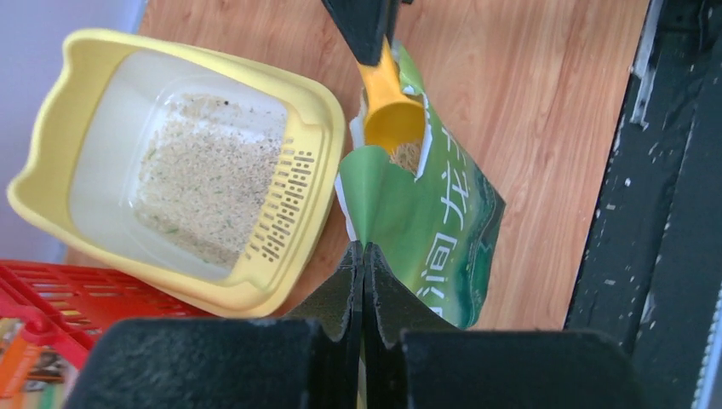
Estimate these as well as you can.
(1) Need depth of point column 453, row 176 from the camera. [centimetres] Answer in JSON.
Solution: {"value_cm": 23.4}
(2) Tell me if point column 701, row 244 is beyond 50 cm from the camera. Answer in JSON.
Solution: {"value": false}
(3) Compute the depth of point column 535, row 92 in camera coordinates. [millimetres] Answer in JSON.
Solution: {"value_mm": 421}
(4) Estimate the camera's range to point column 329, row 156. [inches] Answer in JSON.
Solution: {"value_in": 15.3}
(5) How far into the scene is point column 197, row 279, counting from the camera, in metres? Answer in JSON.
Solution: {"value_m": 0.390}
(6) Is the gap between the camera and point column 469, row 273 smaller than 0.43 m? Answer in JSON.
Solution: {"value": true}
